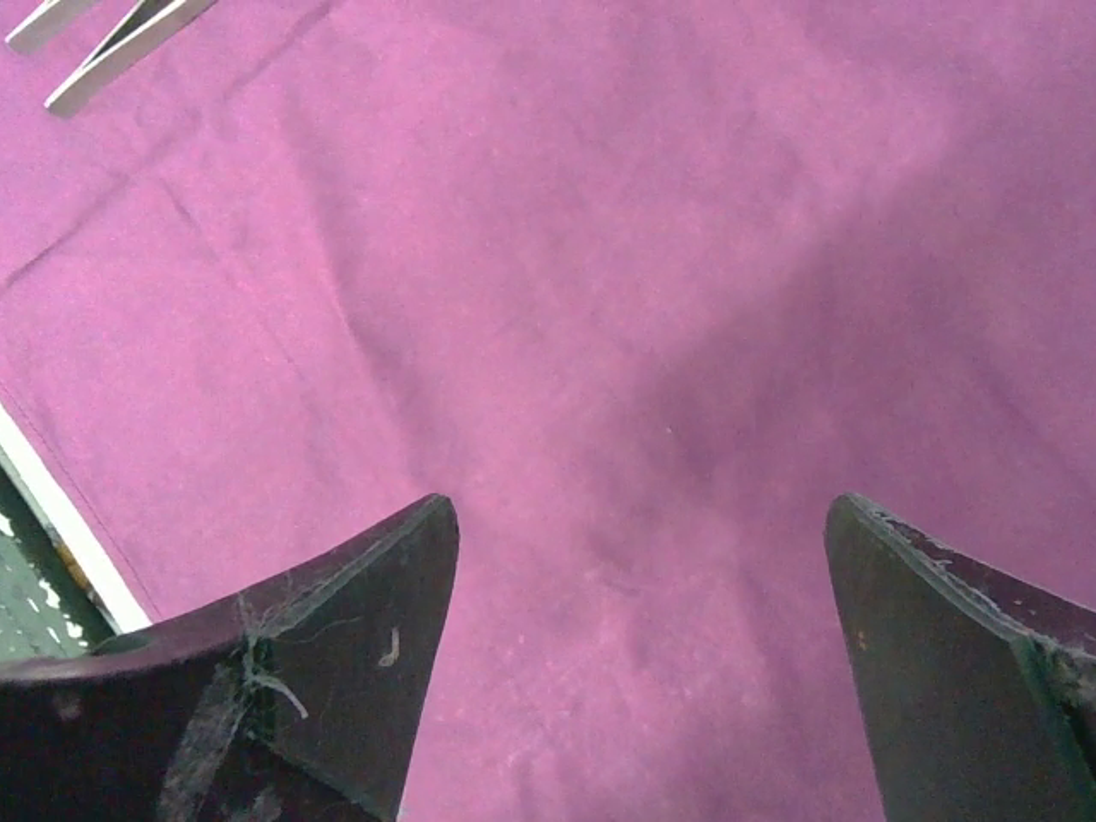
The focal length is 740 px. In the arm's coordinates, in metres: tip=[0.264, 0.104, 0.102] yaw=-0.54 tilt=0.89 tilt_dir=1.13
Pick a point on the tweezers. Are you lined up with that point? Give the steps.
Tweezers: pixel (120, 41)
Where the gripper would land if it went straight down: (681, 477)
Error right in the picture ≈ -0.201 m
Error up in the picture ≈ 0.158 m
Picture right, in the arm's axes = (cos(yaw), sin(yaw)) = (cos(-0.54), sin(-0.54)) = (0.858, -0.514)
Picture up, in the arm's axes = (-sin(yaw), cos(yaw)) = (0.514, 0.858)
Move = error right × picture right + error up × picture up = -0.201 × (0.858, -0.514) + 0.158 × (0.514, 0.858) = (-0.091, 0.239) m
Goal = tip + move = (0.264, 0.104) + (-0.091, 0.239) = (0.173, 0.343) m
Distance to move = √((-0.091)² + 0.239²) = 0.256 m
Lined up (within 0.02 m)? 0.256 ≥ 0.02, so no
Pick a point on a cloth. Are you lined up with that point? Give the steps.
Cloth: pixel (639, 269)
Where the gripper would land if it went straight down: (681, 477)
Error right in the picture ≈ -0.012 m
Error up in the picture ≈ 0.069 m
Picture right, in the arm's axes = (cos(yaw), sin(yaw)) = (cos(-0.54), sin(-0.54)) = (0.858, -0.514)
Picture up, in the arm's axes = (-sin(yaw), cos(yaw)) = (0.514, 0.858)
Move = error right × picture right + error up × picture up = -0.012 × (0.858, -0.514) + 0.069 × (0.514, 0.858) = (0.025, 0.065) m
Goal = tip + move = (0.264, 0.104) + (0.025, 0.065) = (0.289, 0.169) m
Distance to move = √(0.025² + 0.065²) = 0.070 m
Lined up (within 0.02 m)? 0.070 ≥ 0.02, so no
